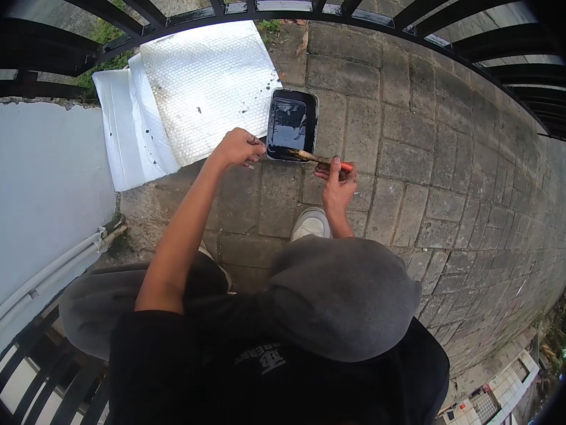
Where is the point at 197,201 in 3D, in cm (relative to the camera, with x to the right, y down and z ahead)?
(-13.2, -1.8, 31.6)

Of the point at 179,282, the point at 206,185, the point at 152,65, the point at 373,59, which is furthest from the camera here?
the point at 373,59

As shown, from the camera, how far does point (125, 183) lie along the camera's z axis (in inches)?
19.06

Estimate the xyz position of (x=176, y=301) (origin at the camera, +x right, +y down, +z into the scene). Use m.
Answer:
(-0.142, 0.121, 0.250)

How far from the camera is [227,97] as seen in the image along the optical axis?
0.48 meters

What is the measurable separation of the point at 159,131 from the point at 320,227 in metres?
0.48

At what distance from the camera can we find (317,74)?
1.587 feet

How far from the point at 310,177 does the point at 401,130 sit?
1.011 ft

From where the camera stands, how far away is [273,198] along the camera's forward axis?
579 mm

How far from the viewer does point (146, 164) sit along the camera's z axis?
1.726ft

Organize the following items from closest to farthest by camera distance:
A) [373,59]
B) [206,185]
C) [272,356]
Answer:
1. [272,356]
2. [206,185]
3. [373,59]

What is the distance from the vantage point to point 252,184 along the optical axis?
1.878ft

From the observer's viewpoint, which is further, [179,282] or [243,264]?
[243,264]

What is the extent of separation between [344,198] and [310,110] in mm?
255

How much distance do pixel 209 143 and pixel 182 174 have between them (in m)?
0.14

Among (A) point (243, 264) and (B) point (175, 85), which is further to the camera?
(A) point (243, 264)

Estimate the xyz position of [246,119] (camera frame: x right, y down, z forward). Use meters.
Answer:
(-0.087, -0.232, 0.499)

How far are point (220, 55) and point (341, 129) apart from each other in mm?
374

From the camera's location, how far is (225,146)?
380 millimetres

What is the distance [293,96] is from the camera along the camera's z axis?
494 millimetres

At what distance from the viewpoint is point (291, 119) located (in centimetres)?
51.2

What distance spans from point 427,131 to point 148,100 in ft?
2.63

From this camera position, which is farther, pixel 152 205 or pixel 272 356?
pixel 152 205
